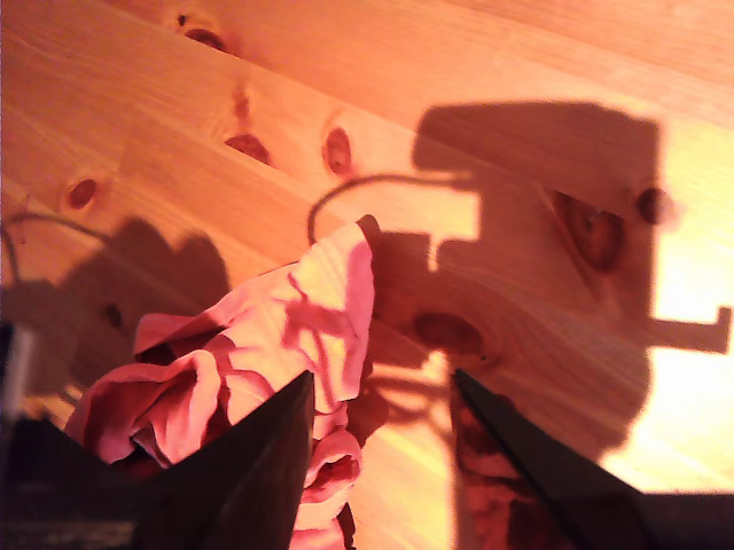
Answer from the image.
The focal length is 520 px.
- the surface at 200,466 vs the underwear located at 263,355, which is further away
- the underwear located at 263,355
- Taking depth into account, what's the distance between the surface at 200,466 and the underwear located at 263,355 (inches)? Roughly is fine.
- 7 in
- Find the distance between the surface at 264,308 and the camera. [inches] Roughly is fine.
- 10 in
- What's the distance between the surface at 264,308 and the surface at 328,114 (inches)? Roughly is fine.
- 4 in
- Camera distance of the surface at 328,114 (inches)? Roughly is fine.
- 11 in
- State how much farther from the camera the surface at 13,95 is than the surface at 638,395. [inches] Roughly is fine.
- 6 in
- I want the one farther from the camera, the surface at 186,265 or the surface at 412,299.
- the surface at 186,265
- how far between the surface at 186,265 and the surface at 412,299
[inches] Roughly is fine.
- 6 in
